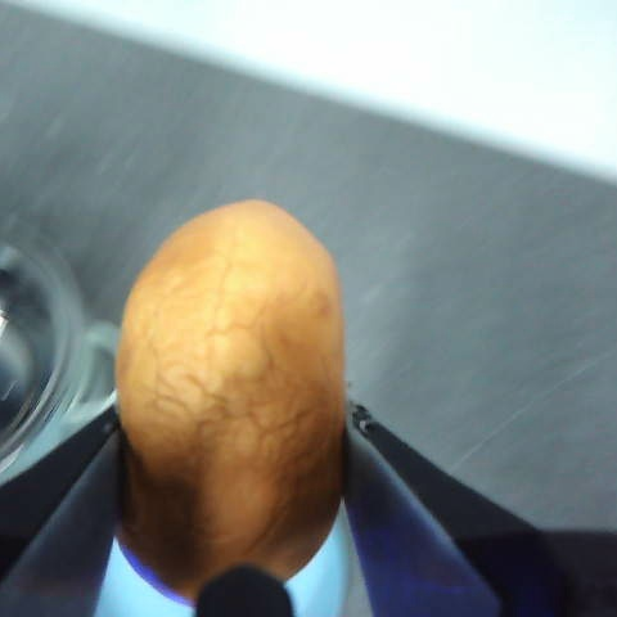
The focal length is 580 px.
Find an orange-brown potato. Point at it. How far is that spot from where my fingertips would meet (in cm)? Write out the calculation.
Where the fingertips would meet: pixel (234, 418), depth ≈ 13.4 cm
Orange-brown potato: pixel (232, 356), depth ≈ 10.4 cm
Forward = object depth - fingertip depth = 10.4 - 13.4 = -3.0 cm
Right of the fingertips ≈ 0.0 cm
Down from the fingertips ≈ -1.7 cm
Distance = √(forward² + right² + down²) = √((-3.0)² + 0.0² + (-1.7)²) = 3.4 cm
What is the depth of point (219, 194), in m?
0.651
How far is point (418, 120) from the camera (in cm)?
73.1
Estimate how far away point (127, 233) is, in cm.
62.1
